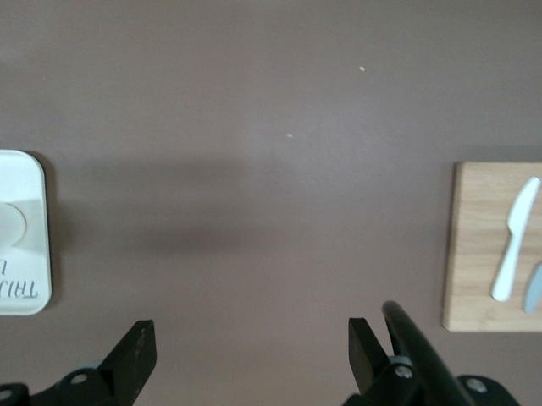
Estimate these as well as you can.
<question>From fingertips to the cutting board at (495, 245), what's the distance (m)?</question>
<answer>The Euclidean distance from the gripper fingertips to the cutting board at (495, 245) is 0.420 metres.</answer>
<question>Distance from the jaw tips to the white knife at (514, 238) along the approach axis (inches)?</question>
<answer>The fingertips would come level with the white knife at (514, 238) after a forward move of 10.7 inches.</answer>
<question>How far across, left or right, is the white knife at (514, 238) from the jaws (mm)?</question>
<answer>The horizontal offset in the image from the tool tip to the white knife at (514, 238) is 340 millimetres right.</answer>
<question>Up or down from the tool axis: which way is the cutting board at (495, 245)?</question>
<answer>In the tool frame, pointing straight at the cutting board at (495, 245) requires the gripper to move down.</answer>
